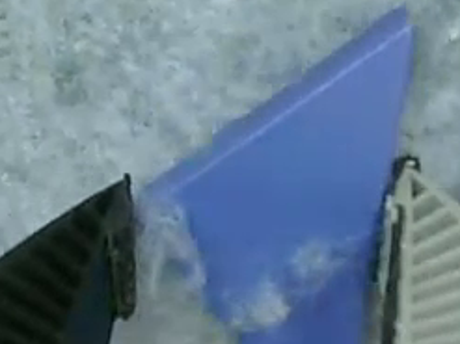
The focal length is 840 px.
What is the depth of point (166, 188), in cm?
11.8
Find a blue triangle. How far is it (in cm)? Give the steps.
Pixel: (280, 199)
Edge pixels: (150, 191), (379, 231)
Apparent span = sqrt((379 - 150)^2 + (231 - 191)^2) = 232 px
True span: about 3.3 cm
Distance from the camera = focal length * true span / apparent span = 840 * 3.3 / 232 = 11.9 cm
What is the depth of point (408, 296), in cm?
9.8
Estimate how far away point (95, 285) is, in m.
0.111
